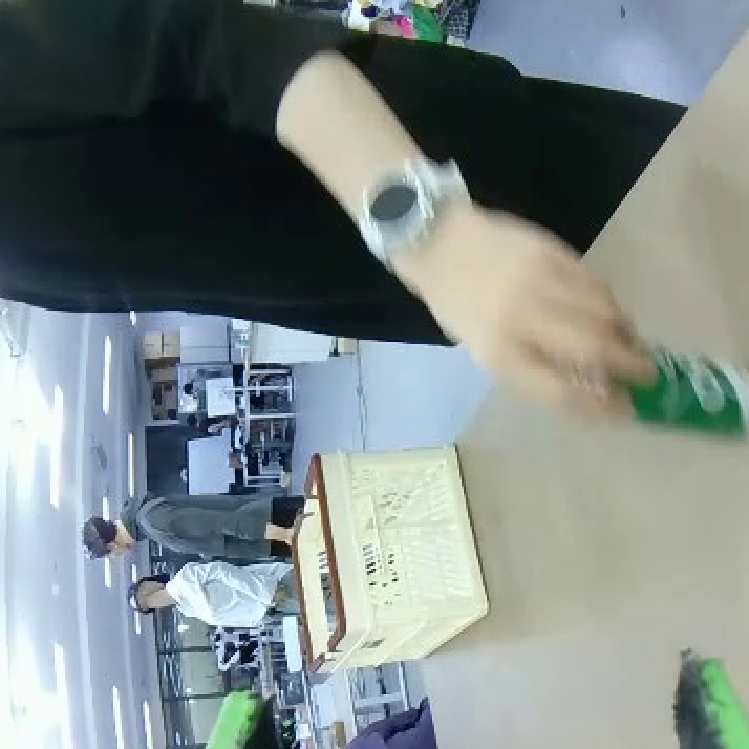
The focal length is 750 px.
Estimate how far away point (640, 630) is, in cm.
66.9
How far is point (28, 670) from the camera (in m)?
3.759
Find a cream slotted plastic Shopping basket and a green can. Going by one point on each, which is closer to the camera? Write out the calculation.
Cream slotted plastic Shopping basket: pixel (387, 552), depth ≈ 99.4 cm
Green can: pixel (699, 395), depth ≈ 48.6 cm
Compare the depths: 48.6 < 99.4
Closer to the camera: green can
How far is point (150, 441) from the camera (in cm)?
518.5
